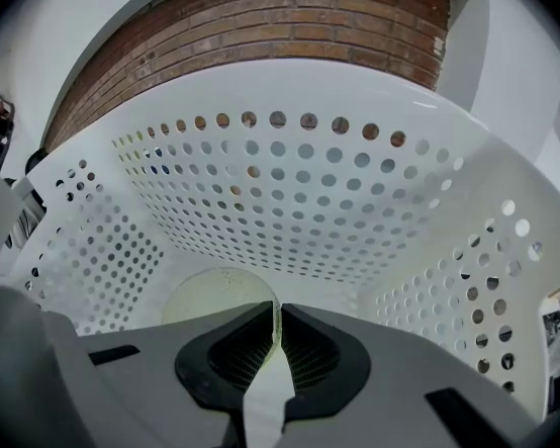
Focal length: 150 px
Compute the depth of the spot at pixel (371,161) in camera coordinates. Roughly is fine. Answer: approximately 8 centimeters
Can you tell me which is farther away, the spot at pixel (305,231) or the spot at pixel (184,221)? Answer: the spot at pixel (184,221)
Estimate the camera's range to the spot at pixel (391,218). Roughly is fine. Answer: approximately 10 centimeters
Is the spot at pixel (314,158) less than 20 centimeters from the camera? Yes or no? Answer: yes
Report the depth value at the spot at pixel (140,292). Roughly is fine. Answer: approximately 15 centimeters
Quick one: depth of the spot at pixel (328,229)? Roughly is fine. Answer: approximately 12 centimeters
How far would I have to move to get from the spot at pixel (305,231) to the spot at pixel (328,229) in a straight line? Roughly is fine. Answer: approximately 2 centimeters
